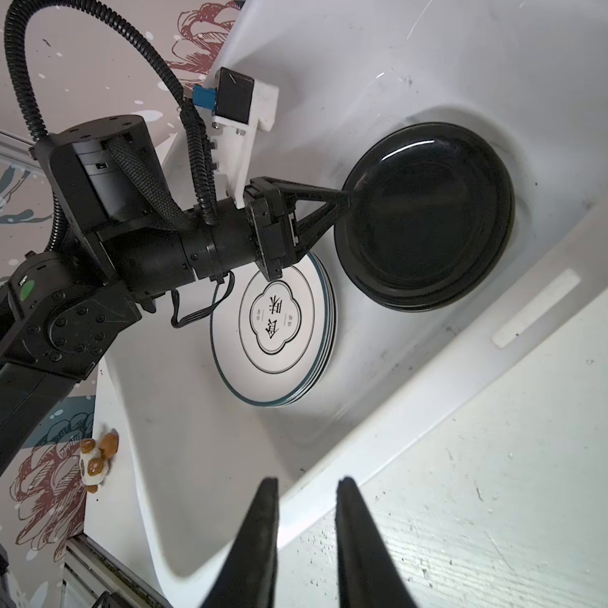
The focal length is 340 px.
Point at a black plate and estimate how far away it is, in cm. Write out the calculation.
Pixel: (424, 229)
Endpoints: (363, 156), (484, 277)
Size in pixels = sqrt((484 - 363)^2 + (277 - 156)^2) = 171 px
Physical size ≈ 15.1 cm
Distance from the camera = focal length * physical size / size in pixels = 340 * 15.1 / 171 = 30.0 cm
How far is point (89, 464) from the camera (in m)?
0.605
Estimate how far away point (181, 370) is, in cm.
40.2
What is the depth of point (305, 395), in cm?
37.3
